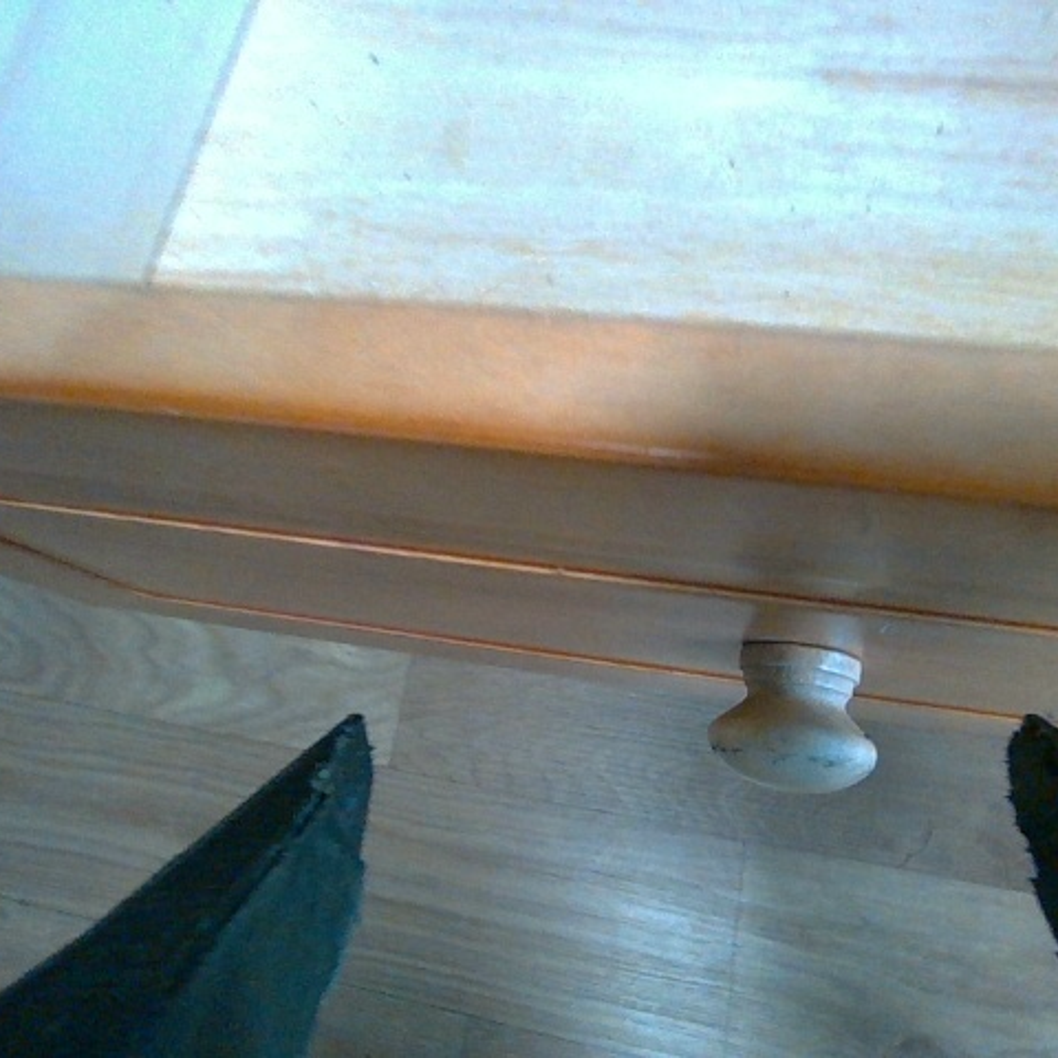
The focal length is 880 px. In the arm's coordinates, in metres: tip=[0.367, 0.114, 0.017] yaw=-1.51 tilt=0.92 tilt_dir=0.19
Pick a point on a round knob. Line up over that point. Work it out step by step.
Round knob: pixel (794, 715)
Going straight down, the gripper lands at: (734, 857)
Gap right in the image ≈ 0.015 m
Gap up in the image ≈ 0.006 m
Image right, in the arm's axes = (cos(yaw), sin(yaw)) = (cos(-1.51), sin(-1.51)) = (0.061, -0.998)
Image up, in the arm's axes = (-sin(yaw), cos(yaw)) = (0.998, 0.061)
Move = gap right * image right + gap up * image up = 0.015 * (0.061, -0.998) + 0.006 * (0.998, 0.061) = (0.007, -0.015) m
New position = tip + move = (0.367, 0.114) + (0.007, -0.015) = (0.374, 0.099) m
Length of the move = sqrt(0.007^2 + (-0.015)^2) = 0.017 m
Already lined up (within 0.02 m)? 0.017 < 0.02, so yes
